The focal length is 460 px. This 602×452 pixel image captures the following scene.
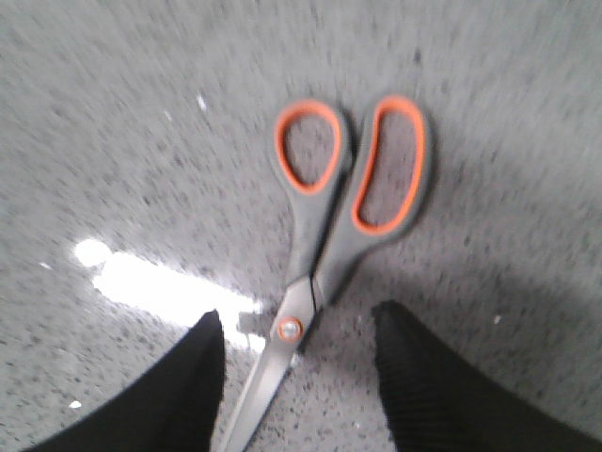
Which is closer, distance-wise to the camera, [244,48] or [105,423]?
[105,423]

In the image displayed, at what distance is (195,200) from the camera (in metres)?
0.218

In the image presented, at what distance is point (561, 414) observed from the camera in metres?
0.198

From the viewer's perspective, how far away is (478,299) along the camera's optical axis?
205mm

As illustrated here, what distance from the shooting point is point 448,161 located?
212 millimetres

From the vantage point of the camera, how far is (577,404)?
198mm

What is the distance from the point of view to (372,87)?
0.716 ft

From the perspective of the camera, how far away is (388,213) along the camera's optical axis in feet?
0.690

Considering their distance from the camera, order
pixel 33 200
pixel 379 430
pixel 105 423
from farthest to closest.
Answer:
pixel 33 200 > pixel 379 430 > pixel 105 423

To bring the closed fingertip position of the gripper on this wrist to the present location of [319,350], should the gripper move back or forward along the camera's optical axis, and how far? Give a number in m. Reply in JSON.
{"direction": "forward", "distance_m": 0.091}

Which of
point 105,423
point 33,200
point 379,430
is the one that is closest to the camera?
point 105,423

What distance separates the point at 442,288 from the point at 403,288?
17mm

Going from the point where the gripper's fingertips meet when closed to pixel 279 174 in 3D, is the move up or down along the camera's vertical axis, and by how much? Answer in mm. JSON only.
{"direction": "up", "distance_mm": 51}

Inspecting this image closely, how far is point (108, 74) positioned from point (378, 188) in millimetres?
143

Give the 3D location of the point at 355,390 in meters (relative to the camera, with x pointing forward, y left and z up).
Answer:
(0.205, -0.022, -0.077)

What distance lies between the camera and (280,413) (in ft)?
0.677

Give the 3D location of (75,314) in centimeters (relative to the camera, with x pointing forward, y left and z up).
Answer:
(21.7, 10.7, -4.6)

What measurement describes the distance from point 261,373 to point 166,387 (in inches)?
5.30

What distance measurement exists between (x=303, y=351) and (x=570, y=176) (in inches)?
5.63

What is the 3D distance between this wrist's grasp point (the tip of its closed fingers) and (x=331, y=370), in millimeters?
97

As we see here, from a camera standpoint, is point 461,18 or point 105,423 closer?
point 105,423

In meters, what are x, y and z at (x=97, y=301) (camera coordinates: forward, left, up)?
(0.217, 0.097, -0.040)

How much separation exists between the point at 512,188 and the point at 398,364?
13.4cm

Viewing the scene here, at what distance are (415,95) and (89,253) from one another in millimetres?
170

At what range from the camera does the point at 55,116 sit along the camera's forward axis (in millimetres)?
227

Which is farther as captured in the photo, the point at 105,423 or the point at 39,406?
the point at 39,406

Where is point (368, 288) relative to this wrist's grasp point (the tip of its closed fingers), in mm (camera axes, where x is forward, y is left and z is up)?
(92, -28, -1)
